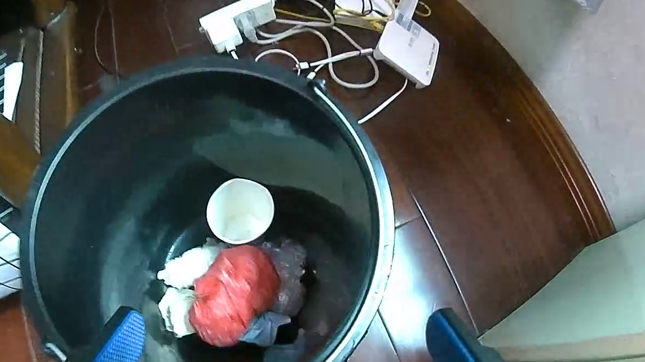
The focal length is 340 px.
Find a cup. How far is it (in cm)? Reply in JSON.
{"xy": [240, 210], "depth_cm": 35.4}
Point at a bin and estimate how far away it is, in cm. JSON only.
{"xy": [369, 175], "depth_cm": 20.0}
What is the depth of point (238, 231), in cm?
34.7
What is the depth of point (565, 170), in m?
0.460
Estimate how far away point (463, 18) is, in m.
0.550
